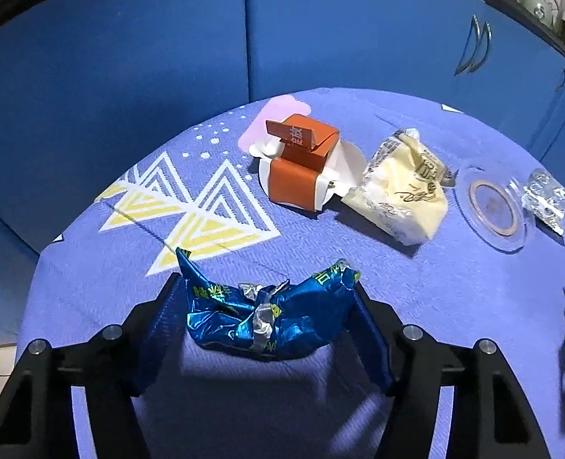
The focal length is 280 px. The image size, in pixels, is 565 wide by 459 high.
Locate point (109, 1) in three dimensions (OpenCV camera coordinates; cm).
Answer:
(-13.0, -17.4, 12.5)

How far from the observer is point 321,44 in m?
0.238

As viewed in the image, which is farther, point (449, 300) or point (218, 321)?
point (449, 300)

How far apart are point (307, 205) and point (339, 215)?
23mm

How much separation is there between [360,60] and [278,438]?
1.129ft

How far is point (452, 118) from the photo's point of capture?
0.813 feet

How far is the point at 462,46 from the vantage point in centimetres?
28.7

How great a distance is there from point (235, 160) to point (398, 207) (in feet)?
0.361

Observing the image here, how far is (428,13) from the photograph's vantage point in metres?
0.228

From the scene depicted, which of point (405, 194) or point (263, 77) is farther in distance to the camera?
point (263, 77)

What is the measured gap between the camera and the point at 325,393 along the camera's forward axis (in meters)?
0.111

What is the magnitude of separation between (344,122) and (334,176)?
86 mm

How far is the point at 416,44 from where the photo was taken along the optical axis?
10.45 inches

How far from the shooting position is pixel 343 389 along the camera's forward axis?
0.113 metres

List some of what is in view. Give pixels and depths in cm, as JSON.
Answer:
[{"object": "crumpled blue foil wrapper", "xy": [269, 313], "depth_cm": 9.7}, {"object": "cream food packet", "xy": [408, 197], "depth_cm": 14.3}, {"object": "blue tablecloth", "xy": [264, 418], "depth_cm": 10.3}]

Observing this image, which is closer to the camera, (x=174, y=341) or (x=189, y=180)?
(x=174, y=341)

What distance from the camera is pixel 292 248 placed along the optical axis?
0.151 meters

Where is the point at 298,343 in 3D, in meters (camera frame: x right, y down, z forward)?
(0.007, 0.044, 0.100)
